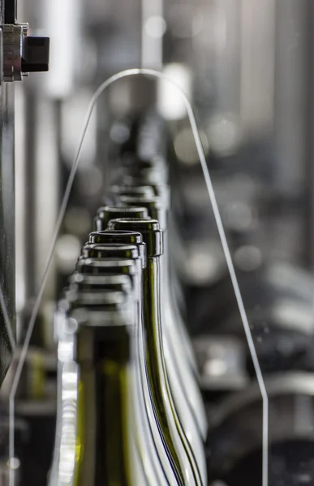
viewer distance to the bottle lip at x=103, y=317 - 45.2 centimetres
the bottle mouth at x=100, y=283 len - 2.6 centimetres
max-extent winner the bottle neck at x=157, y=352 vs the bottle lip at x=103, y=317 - The bottle neck
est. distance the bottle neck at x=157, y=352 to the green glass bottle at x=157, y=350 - 0.3 centimetres
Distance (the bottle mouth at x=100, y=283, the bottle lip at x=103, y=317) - 2.0 centimetres
